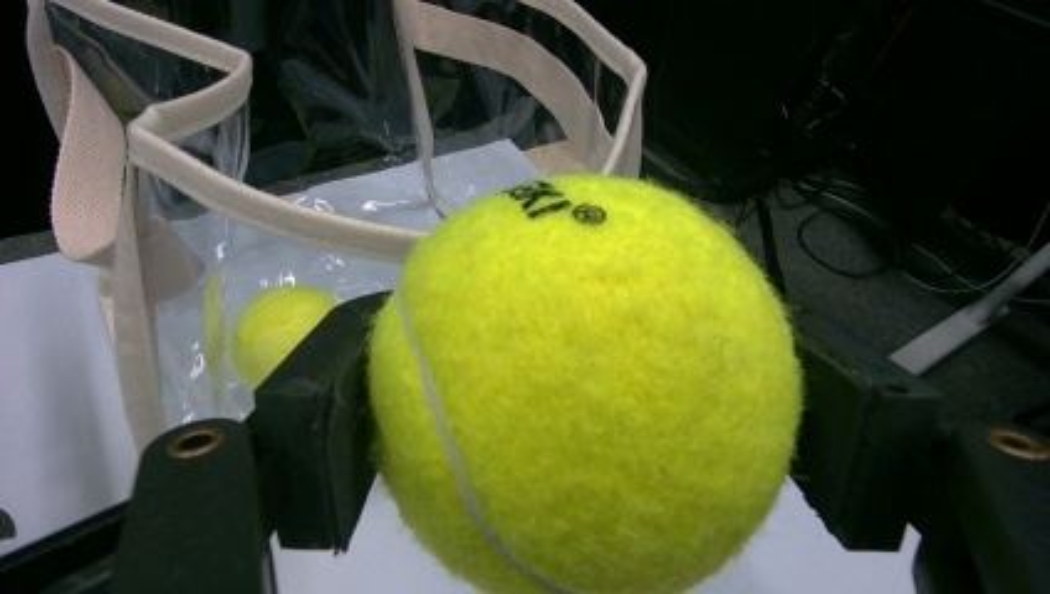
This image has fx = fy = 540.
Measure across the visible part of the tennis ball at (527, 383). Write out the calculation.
Real span ≈ 5.8 cm
Edge pixels: (370, 383), (801, 383)
Span in pixels = 801 - 370 = 431 px
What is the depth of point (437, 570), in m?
0.27
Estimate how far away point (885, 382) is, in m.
0.07
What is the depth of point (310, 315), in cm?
28.5
